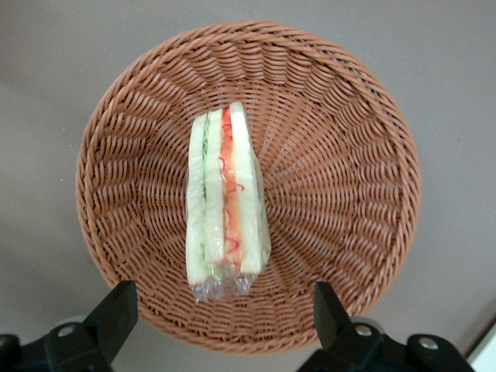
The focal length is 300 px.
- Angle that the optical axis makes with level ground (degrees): 78
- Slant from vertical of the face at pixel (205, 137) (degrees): 41
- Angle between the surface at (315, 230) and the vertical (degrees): 88
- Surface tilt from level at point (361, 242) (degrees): 61
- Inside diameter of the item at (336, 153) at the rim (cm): 27.2
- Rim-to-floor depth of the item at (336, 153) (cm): 4.6
